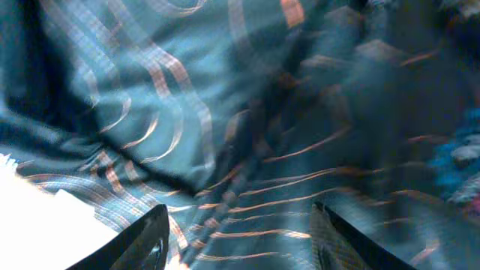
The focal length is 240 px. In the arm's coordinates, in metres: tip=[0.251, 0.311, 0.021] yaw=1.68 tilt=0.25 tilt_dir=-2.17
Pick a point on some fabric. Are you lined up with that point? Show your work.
Fabric: pixel (247, 112)
Where the gripper would land: (249, 187)
Error right in the picture ≈ -0.001 m
Error up in the picture ≈ 0.038 m
Picture right, in the arm's axes = (cos(yaw), sin(yaw)) = (cos(1.68), sin(1.68)) = (-0.109, 0.994)
Picture up, in the arm's axes = (-sin(yaw), cos(yaw)) = (-0.994, -0.109)
Move = error right * picture right + error up * picture up = -0.001 * (-0.109, 0.994) + 0.038 * (-0.994, -0.109) = (-0.038, -0.005) m
Target = tip + move = (0.251, 0.311) + (-0.038, -0.005) = (0.213, 0.306) m
Length of the move = sqrt((-0.038)^2 + (-0.005)^2) = 0.038 m
Lined up (within 0.02 m)? 0.038 >= 0.02, so no
